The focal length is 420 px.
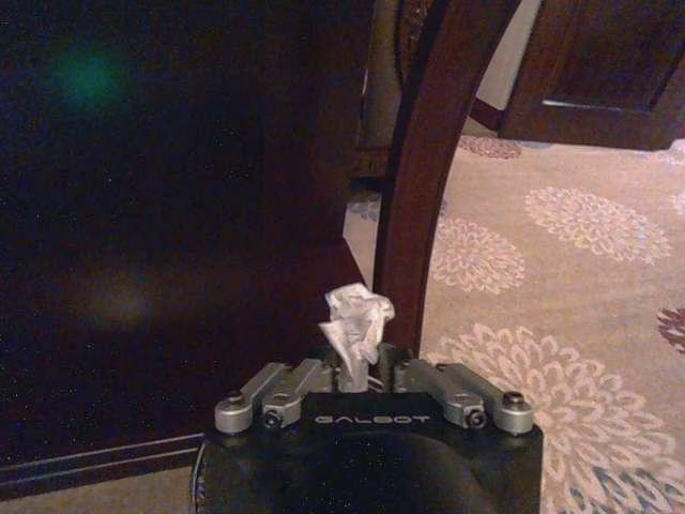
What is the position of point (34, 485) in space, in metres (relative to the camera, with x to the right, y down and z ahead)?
(-0.382, 0.284, 0.522)

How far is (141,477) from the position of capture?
565 millimetres

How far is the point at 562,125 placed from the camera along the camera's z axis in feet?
5.729

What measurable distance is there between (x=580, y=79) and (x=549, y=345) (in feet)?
4.375

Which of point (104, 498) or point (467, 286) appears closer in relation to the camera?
point (104, 498)

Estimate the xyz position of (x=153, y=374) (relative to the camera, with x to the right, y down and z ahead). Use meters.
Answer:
(-0.272, 0.168, 0.612)

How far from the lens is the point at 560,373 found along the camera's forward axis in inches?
30.85

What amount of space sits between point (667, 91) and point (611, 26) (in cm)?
40.0

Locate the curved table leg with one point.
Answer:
[428, 182]

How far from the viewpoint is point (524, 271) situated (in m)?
1.030

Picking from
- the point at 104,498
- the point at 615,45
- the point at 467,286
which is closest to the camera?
the point at 104,498

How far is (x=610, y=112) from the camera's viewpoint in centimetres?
173.0

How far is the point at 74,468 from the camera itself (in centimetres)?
52.8

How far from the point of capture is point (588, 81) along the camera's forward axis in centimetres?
167.3

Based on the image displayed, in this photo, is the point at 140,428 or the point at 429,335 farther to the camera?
the point at 429,335

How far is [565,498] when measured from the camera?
0.596 m

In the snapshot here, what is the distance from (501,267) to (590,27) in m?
1.153

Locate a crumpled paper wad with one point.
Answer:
(358, 322)

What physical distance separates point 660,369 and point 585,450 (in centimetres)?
30.6
